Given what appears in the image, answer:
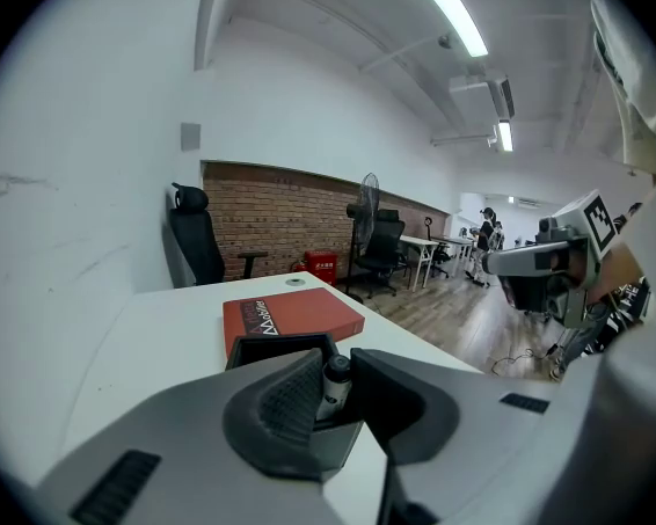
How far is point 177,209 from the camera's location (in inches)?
29.56

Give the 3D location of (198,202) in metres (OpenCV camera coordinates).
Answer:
(-0.806, -0.378, 0.926)

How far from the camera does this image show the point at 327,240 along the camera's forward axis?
7.011 feet

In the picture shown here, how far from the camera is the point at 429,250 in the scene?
2522 mm

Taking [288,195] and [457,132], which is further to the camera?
[457,132]

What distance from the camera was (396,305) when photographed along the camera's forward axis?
1.947 metres

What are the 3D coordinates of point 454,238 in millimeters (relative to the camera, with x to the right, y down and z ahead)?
(3064, -602, 3653)

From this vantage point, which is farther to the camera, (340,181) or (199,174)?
(340,181)

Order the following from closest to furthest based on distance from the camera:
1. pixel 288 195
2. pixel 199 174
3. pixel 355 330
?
pixel 355 330, pixel 199 174, pixel 288 195

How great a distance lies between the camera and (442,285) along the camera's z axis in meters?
2.593

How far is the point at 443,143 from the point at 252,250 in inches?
148.32

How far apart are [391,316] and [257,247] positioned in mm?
1545

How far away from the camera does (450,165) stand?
3284 millimetres

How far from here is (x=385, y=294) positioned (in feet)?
7.170

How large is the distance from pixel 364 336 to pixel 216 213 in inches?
63.83

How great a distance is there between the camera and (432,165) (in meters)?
2.847

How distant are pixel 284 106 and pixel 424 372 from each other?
2019 mm

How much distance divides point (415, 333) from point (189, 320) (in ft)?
5.521

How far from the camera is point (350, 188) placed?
6.939 feet

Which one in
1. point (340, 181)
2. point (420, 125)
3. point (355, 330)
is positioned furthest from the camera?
point (420, 125)

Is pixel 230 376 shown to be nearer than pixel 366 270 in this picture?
Yes

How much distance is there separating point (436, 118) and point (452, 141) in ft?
1.722

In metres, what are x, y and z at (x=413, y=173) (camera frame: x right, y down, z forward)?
(1.413, -1.501, 2.567)
